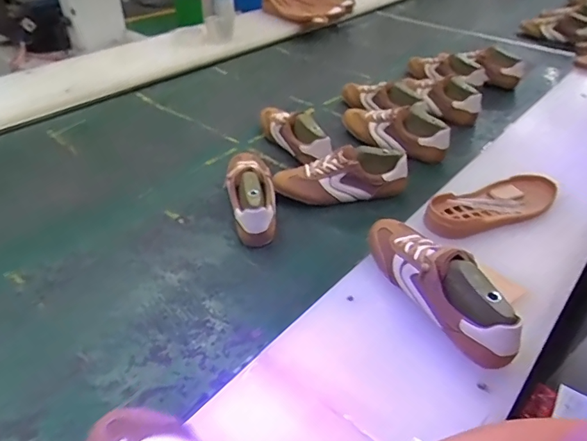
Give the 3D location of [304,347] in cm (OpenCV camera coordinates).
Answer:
(1.3, 14.9, 53.4)

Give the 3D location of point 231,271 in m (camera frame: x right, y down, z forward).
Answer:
(-0.097, 0.080, 0.712)

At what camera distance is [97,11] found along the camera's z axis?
137.7 centimetres

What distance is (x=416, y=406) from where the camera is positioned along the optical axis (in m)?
0.481

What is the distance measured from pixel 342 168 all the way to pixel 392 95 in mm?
365

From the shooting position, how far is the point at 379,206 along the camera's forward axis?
874 mm

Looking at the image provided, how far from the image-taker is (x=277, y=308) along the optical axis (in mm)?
661

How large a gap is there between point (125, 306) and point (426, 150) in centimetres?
66.8

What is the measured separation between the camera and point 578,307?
44.64 inches

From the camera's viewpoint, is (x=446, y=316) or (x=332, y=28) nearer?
(x=446, y=316)

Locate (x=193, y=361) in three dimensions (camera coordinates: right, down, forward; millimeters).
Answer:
(-126, 178, 571)

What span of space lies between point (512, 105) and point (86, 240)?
110.4 cm

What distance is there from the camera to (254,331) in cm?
61.2

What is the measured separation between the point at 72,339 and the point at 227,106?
0.988 m

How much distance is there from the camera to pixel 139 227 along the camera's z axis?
78.6 cm

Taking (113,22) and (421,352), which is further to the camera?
(113,22)

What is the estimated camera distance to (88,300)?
2.147ft

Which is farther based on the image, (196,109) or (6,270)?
(196,109)

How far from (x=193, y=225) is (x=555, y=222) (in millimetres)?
611

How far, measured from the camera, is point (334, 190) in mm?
855

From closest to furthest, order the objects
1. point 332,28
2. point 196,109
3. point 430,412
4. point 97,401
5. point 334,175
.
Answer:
1. point 430,412
2. point 97,401
3. point 334,175
4. point 196,109
5. point 332,28

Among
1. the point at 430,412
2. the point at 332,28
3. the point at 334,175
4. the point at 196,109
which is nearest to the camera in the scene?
the point at 430,412

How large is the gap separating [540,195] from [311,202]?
396mm
